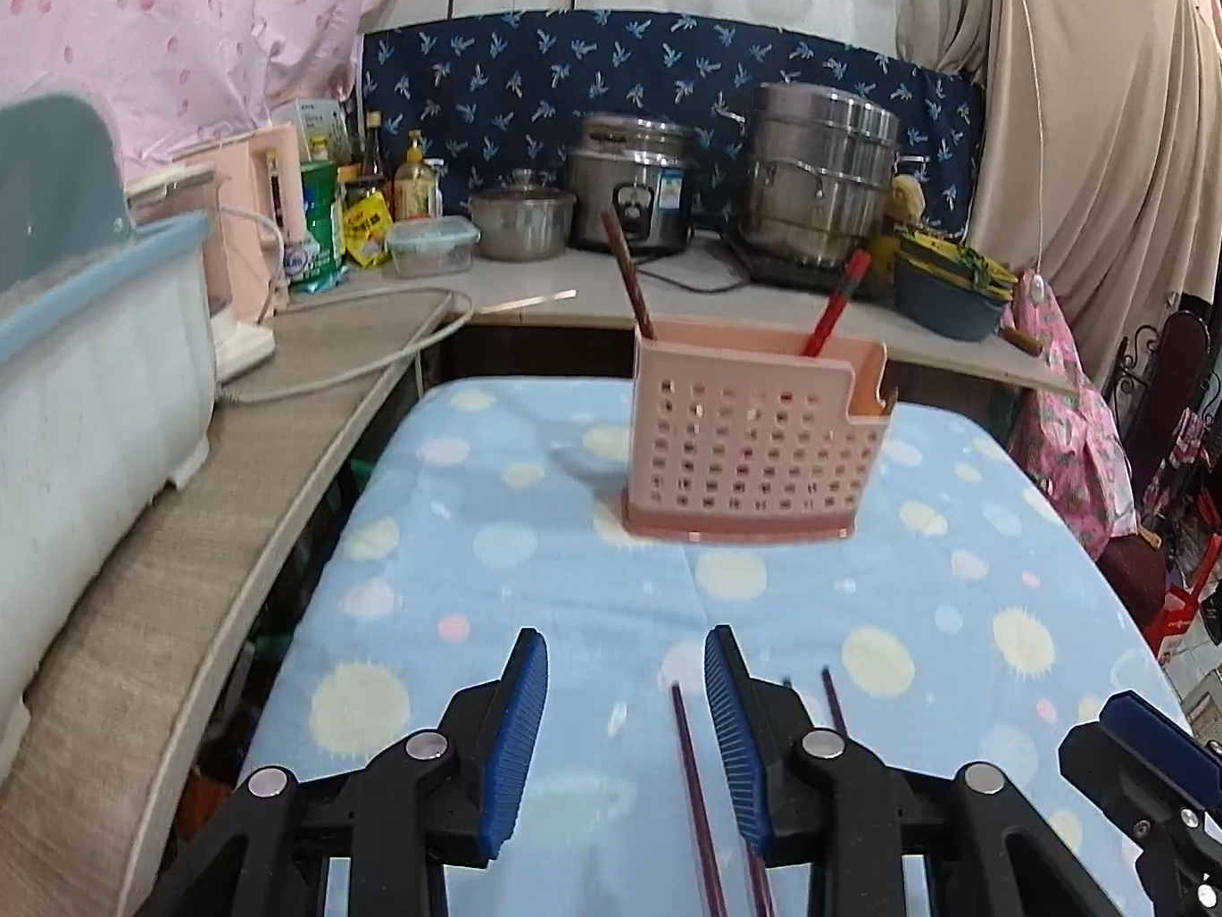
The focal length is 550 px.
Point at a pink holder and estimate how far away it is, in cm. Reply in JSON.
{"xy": [753, 444], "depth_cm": 35.3}
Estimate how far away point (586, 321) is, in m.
0.678
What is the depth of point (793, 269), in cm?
84.6
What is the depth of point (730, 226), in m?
1.123
